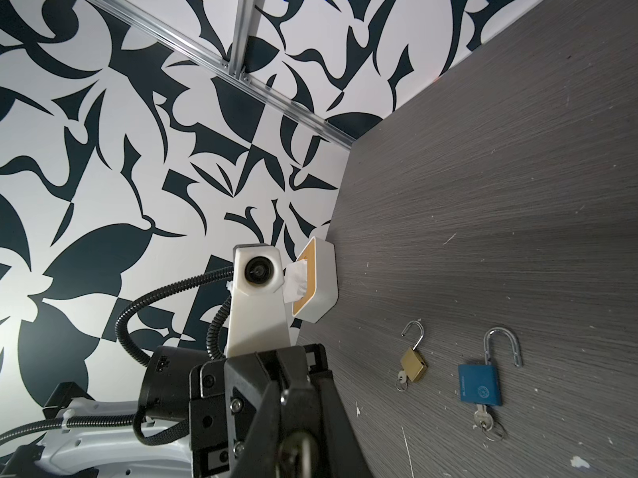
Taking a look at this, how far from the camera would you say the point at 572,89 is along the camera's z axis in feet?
1.059

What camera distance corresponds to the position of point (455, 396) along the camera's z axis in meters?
0.314

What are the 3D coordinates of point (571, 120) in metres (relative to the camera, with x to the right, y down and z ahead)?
(0.272, -0.121, 0.313)

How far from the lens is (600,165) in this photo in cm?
27.5

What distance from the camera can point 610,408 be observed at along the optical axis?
214mm

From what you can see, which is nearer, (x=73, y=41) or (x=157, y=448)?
(x=157, y=448)

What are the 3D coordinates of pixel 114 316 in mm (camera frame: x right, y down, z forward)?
(-497, 177, 614)

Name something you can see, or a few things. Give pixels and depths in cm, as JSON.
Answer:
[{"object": "brass padlock", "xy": [414, 363], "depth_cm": 36.4}, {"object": "blue padlock", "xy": [478, 382], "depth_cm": 28.5}]

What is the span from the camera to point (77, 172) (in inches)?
23.77

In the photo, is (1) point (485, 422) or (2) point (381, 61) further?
(2) point (381, 61)

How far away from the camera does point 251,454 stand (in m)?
0.060

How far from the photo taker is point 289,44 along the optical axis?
64.1 centimetres

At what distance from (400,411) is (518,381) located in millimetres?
159

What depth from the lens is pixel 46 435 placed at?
276mm

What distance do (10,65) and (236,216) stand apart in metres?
0.588

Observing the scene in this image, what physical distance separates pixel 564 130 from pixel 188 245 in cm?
73.9

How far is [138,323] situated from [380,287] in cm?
58.7

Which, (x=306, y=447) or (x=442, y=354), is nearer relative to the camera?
(x=306, y=447)
